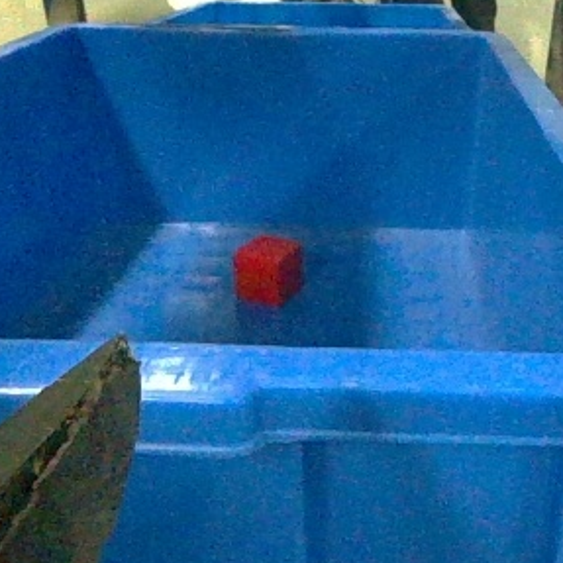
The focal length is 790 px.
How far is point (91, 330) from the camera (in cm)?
51.2
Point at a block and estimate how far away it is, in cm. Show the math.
Location: (267, 271)
Edges: (268, 236), (268, 307)
Size in the image = 307 − 236 = 71 px
True size ≈ 5.0 cm
Distance = focal length × true size ÷ size in the image = 790 × 5.0 ÷ 71 = 55.6 cm
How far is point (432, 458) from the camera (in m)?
0.199
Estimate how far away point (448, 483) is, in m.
0.203
